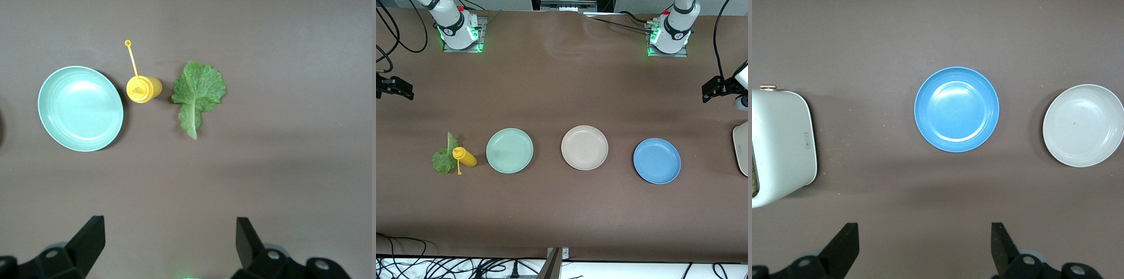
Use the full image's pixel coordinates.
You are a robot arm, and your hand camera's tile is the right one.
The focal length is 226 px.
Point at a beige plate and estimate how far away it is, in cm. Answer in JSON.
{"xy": [1083, 125], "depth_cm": 53.8}
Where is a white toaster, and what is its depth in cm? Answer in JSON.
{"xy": [781, 146], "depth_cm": 43.3}
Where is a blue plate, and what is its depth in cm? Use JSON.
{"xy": [956, 110], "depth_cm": 54.2}
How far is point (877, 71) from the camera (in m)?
0.54
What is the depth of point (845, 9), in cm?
51.4
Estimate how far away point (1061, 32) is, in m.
0.52
